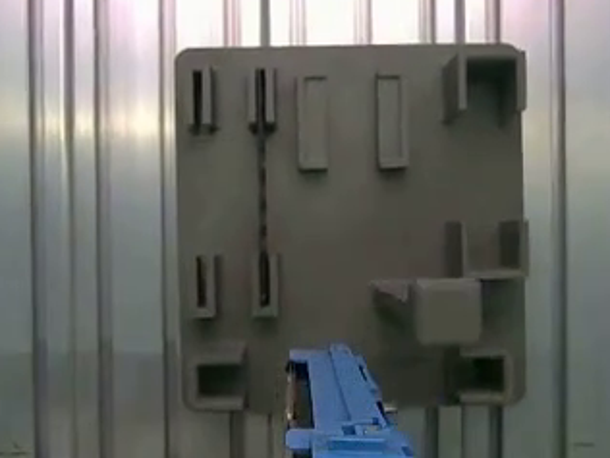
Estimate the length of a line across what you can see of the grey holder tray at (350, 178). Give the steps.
Physical size: about 20.3 cm
Edges: (177, 230), (526, 225)
Size in the image = sqrt((526 - 177)^2 + (230 - 225)^2) = 349 px
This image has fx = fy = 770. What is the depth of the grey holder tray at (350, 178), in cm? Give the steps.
Distance from the camera = focal length * physical size / size in the image = 770 * 20.3 / 349 = 44.8 cm
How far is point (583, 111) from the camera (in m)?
0.47
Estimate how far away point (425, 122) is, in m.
0.46
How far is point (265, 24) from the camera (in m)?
0.47
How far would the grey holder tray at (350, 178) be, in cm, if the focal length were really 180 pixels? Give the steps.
Distance from the camera = focal length * physical size / size in the image = 180 * 20.3 / 349 = 10.5 cm
